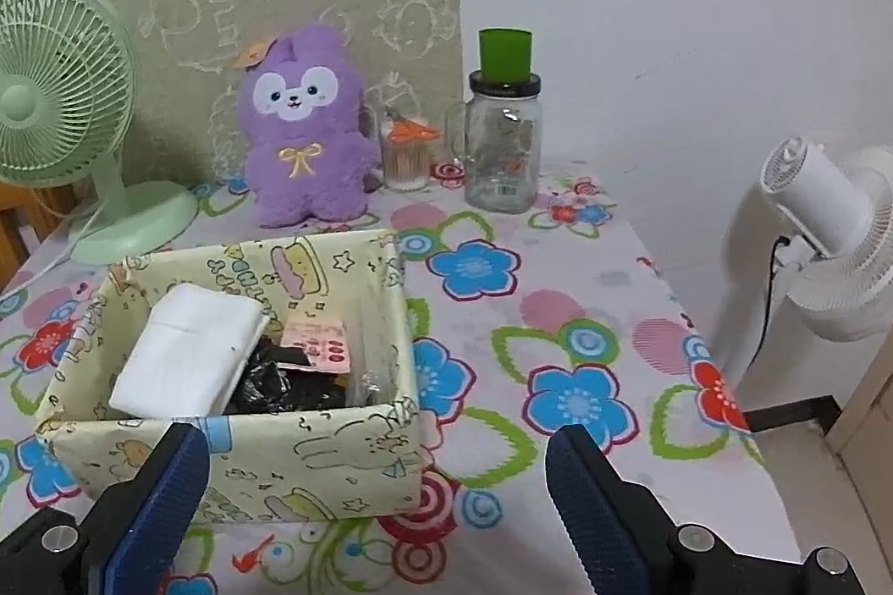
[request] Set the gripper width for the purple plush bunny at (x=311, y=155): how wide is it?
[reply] 0.122 m
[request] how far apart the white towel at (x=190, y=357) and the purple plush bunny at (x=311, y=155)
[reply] 0.300 m
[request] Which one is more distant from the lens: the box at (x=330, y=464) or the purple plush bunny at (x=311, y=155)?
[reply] The purple plush bunny
